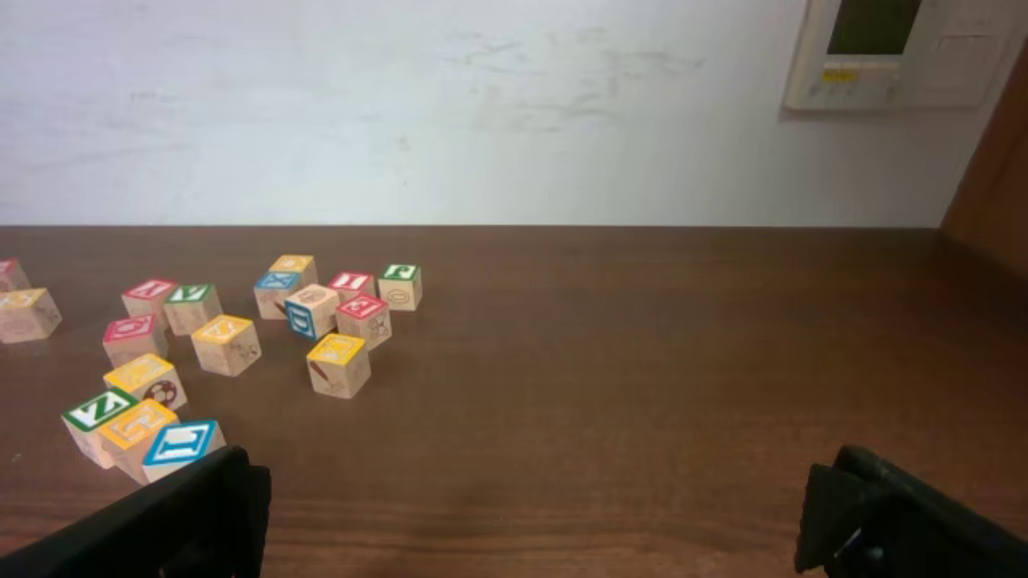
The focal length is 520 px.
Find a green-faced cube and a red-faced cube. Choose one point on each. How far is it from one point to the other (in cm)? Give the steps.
Green-faced cube: pixel (84, 418), depth ≈ 29.8 cm
Red-faced cube: pixel (134, 337), depth ≈ 36.7 cm
Difference in the image plane ≈ 4.5 cm
Depth difference = 36.7 - 29.8 = 6.9 cm
Total distance = sqrt(difference in the image plane^2 + depth difference^2) = sqrt(4.5^2 + 6.9^2) = 8.2 cm
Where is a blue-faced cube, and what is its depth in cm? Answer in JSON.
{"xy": [187, 440], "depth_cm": 28.4}
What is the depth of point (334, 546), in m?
0.26
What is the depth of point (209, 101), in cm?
54.7
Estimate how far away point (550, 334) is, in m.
0.43
